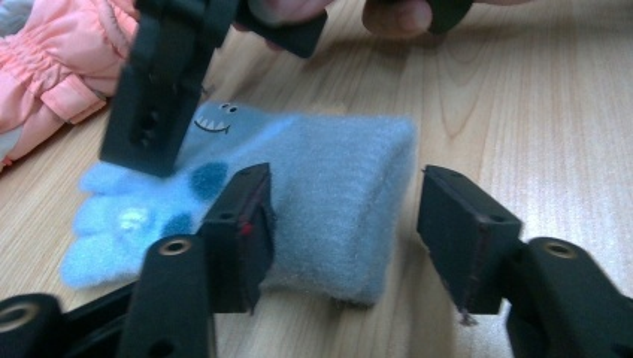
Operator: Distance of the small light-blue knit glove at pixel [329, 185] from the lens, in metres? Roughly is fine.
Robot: It's roughly 0.09 meters from the lens.
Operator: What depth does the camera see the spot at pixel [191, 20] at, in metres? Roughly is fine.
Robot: I'd estimate 0.09 meters.
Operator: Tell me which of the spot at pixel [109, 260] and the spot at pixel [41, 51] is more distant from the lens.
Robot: Farther: the spot at pixel [41, 51]
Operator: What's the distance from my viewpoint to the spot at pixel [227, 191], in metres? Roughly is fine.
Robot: It's roughly 0.08 meters from the lens.
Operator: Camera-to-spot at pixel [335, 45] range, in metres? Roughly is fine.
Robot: About 0.18 meters from the camera.
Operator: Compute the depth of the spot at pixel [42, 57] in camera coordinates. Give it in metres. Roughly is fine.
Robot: That's 0.16 meters.
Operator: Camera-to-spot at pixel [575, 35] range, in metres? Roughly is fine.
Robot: The camera is 0.15 meters from the spot at pixel [575, 35].
